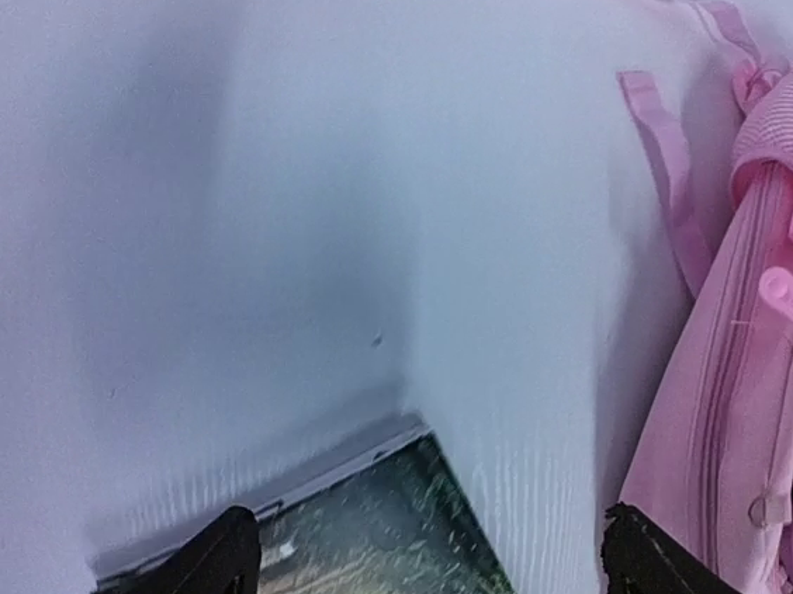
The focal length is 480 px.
How far would my fingertips travel in a straight line to get to the loose strap at (661, 159)? Tell me briefly.
Estimated at 209 millimeters.
How far would my fingertips travel in a straight line to get to the green book at (401, 559)? Tell me briefly.
Estimated at 84 millimeters.
How far would my fingertips travel in a straight line to get to the bag at (788, 440)? Tell me briefly.
Estimated at 135 millimeters.
